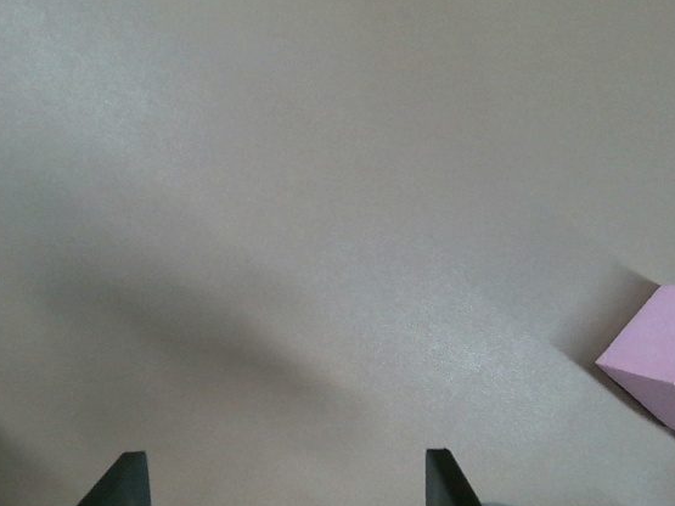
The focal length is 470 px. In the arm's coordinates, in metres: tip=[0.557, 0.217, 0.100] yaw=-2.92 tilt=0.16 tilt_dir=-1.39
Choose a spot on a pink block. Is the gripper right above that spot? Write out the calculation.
Pink block: pixel (654, 358)
Spot straight below the gripper: (297, 398)
Error right in the image ≈ 0.186 m
Error up in the image ≈ 0.023 m
Image right, in the arm's axes = (cos(yaw), sin(yaw)) = (cos(-2.92), sin(-2.92)) = (-0.976, -0.220)
Image up, in the arm's axes = (-sin(yaw), cos(yaw)) = (0.220, -0.976)
Move = error right × image right + error up × image up = 0.186 × (-0.976, -0.220) + 0.023 × (0.220, -0.976) = (-0.176, -0.063) m
Goal = tip + move = (0.557, 0.217) + (-0.176, -0.063) = (0.381, 0.154) m
Distance to move = √((-0.176)² + (-0.063)²) = 0.187 m
Lined up (within 0.02 m)? 0.187 ≥ 0.02, so no
